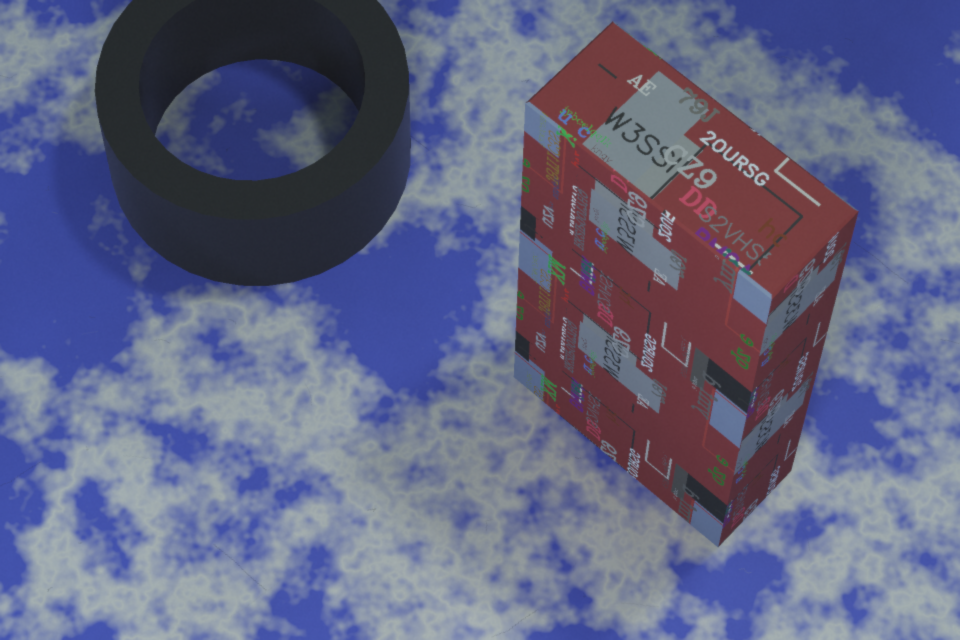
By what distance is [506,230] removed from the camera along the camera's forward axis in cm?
100.9

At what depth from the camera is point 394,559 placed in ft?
3.13

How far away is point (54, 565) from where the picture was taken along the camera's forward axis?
0.95m

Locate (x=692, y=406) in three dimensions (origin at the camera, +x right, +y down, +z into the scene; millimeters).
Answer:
(65, 26, 888)

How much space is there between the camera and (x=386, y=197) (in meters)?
0.99

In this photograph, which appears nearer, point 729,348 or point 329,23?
point 729,348

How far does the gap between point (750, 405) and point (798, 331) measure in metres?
0.03

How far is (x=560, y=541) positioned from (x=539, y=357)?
0.06 metres

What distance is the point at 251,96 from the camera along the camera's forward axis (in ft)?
3.39

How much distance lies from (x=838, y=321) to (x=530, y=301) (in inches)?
5.03

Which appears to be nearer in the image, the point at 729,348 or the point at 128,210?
the point at 729,348

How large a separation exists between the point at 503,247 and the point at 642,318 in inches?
5.74

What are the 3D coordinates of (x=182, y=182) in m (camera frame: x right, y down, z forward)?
(-0.098, -0.045, 0.962)

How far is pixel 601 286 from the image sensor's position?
874mm

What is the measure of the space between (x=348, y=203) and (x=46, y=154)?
12.1cm

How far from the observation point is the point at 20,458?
0.97 metres

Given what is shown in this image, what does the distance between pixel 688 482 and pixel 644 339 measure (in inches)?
2.95

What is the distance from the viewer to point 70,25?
1.04 metres

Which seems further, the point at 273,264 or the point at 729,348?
the point at 273,264

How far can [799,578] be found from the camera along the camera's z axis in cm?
95.3

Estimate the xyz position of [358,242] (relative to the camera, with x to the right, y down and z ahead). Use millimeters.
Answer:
(-42, -27, 999)
